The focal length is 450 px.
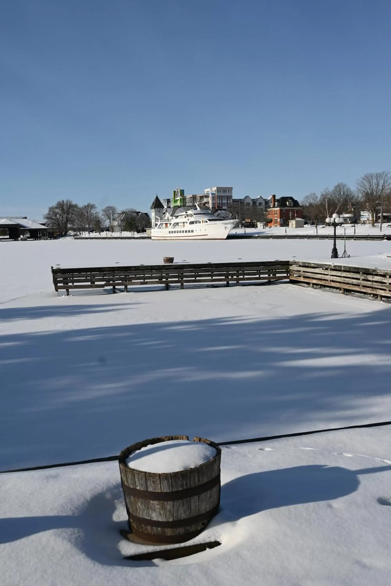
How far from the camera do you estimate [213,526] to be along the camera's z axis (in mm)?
3244

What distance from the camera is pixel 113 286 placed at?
737 inches

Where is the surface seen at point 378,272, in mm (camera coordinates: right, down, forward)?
(6011, -679, 14922)

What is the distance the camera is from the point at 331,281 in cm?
1733

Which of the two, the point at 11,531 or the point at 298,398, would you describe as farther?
the point at 298,398

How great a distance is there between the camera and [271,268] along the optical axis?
2014cm

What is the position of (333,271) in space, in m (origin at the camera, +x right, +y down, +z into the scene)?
(5.22, -0.80, 17.20)

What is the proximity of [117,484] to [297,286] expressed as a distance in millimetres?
16165

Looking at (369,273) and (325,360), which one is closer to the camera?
(325,360)

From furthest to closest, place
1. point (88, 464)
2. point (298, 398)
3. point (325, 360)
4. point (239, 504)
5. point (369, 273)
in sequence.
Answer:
1. point (369, 273)
2. point (325, 360)
3. point (298, 398)
4. point (88, 464)
5. point (239, 504)

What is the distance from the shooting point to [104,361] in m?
8.57

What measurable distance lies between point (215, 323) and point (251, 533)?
895cm

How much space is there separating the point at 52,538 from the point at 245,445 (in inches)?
92.2

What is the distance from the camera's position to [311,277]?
1877 cm

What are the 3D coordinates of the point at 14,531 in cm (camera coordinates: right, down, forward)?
(-127, 168, 318)

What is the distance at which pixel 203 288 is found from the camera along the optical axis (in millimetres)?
19109

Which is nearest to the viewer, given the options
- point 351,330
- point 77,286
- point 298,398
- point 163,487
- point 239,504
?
point 163,487

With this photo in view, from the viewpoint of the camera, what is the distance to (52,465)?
14.7ft

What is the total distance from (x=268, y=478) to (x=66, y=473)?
1845mm

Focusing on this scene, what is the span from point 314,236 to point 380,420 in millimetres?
61284

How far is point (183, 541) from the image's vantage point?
3.11m

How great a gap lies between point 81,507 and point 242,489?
131 cm

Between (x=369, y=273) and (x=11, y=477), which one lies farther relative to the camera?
(x=369, y=273)
